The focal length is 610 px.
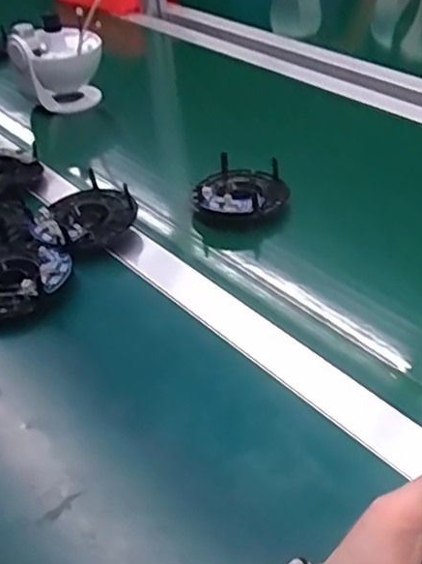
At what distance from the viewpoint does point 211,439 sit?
1.350 feet

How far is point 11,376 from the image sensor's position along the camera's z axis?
49.3cm

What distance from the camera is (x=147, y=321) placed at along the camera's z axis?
1.633 feet

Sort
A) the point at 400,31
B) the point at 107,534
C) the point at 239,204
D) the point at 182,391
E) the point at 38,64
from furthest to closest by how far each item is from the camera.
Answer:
the point at 400,31, the point at 38,64, the point at 239,204, the point at 182,391, the point at 107,534

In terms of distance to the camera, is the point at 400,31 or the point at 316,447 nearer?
the point at 316,447

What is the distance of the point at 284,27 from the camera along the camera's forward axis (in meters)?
1.440

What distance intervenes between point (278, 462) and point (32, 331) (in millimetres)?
243

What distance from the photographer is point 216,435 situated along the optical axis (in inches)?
16.31

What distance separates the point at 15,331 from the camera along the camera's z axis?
1.701 feet

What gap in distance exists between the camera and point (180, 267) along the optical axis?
1456 millimetres

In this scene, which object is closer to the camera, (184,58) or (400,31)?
(184,58)

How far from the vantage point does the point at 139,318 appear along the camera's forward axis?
1.641 feet

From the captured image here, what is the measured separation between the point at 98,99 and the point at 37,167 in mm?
226

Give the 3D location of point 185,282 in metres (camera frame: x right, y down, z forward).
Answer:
(-0.058, 0.004, 1.471)

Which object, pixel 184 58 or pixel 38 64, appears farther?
pixel 184 58

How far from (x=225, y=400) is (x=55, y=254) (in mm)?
221

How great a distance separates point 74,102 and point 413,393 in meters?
0.646

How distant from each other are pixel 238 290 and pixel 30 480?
0.809ft

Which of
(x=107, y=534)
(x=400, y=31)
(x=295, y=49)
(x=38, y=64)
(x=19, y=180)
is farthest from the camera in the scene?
(x=400, y=31)

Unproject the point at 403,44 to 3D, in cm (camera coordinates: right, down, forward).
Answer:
(45.8, -55.6, 150.2)

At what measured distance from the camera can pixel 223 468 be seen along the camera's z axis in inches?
15.52

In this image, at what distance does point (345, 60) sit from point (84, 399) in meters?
1.035

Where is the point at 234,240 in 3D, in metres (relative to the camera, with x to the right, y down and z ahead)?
(0.024, -0.041, 0.634)
